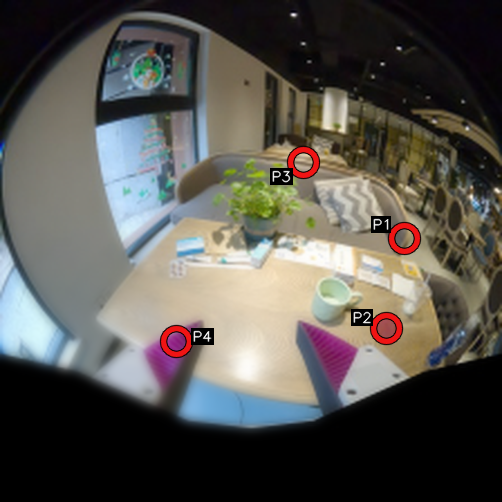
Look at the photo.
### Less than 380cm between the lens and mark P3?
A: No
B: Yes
B

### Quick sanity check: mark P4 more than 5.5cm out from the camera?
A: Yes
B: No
A

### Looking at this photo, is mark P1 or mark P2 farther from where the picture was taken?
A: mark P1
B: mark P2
A

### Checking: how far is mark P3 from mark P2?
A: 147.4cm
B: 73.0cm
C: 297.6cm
A

